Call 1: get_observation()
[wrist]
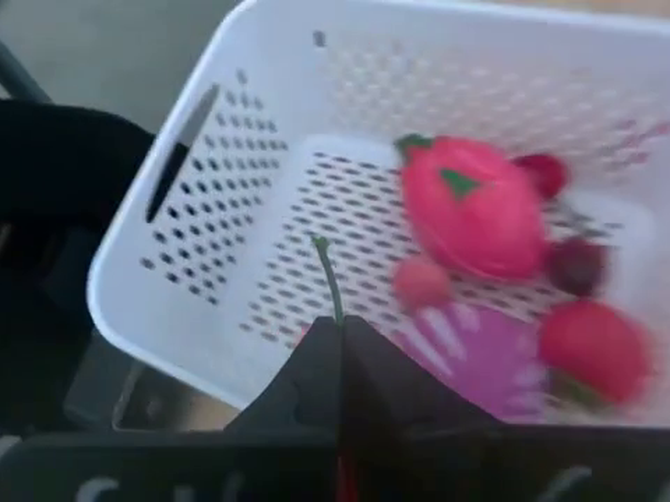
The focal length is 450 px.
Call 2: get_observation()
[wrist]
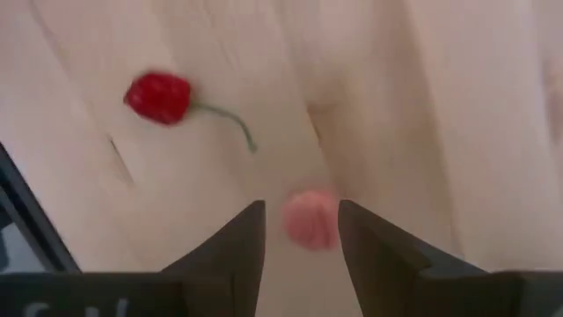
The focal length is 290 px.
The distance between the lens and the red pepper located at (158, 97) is 12 cm.
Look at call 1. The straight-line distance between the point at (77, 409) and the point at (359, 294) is 13 cm.
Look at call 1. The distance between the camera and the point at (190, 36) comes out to 142 cm.
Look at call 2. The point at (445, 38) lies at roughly 11 cm from the camera.
